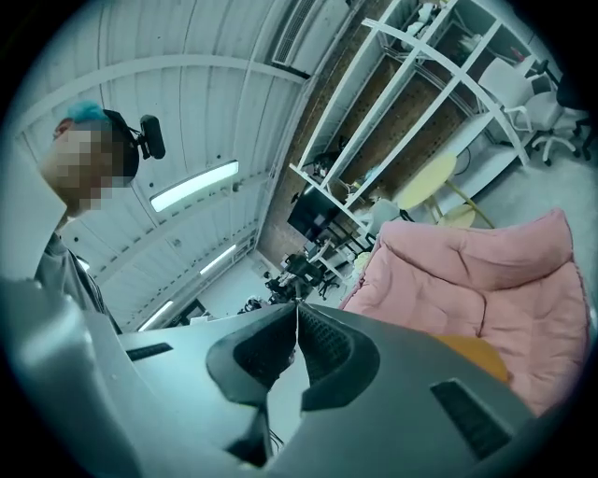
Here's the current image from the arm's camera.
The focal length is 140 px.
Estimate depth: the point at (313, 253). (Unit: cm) 326.3
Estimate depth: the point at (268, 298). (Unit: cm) 467.0
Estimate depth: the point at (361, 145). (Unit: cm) 179.1
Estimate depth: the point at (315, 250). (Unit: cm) 321.8
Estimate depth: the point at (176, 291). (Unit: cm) 301.4
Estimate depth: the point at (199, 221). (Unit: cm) 257.9
